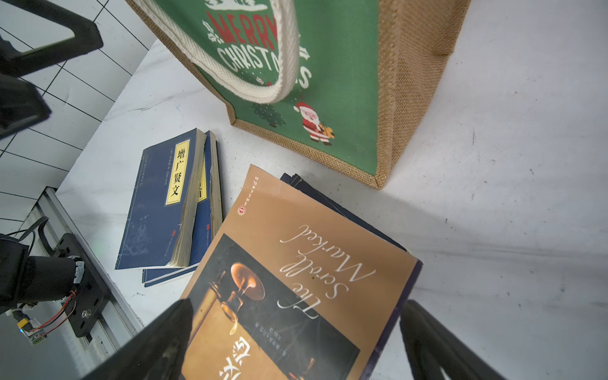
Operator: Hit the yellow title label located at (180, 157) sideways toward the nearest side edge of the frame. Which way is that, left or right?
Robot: left
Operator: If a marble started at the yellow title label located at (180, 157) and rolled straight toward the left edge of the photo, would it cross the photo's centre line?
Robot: no
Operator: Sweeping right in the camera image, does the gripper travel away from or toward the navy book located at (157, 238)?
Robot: away from
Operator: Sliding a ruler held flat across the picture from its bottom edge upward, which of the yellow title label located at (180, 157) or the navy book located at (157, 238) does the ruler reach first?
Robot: the navy book
